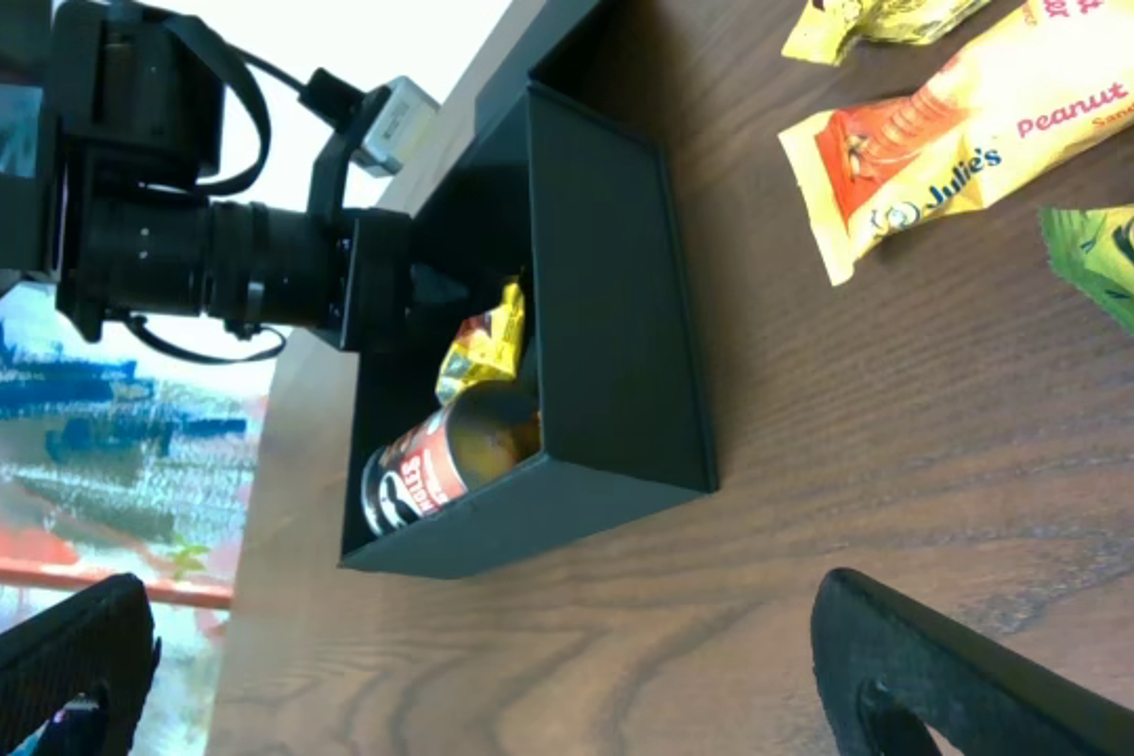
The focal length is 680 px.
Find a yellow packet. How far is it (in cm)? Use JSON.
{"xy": [906, 160], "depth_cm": 19.5}
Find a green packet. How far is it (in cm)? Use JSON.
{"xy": [1097, 240], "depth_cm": 14.6}
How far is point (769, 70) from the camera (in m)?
0.286
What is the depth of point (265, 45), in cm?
64.4
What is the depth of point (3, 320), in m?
1.193
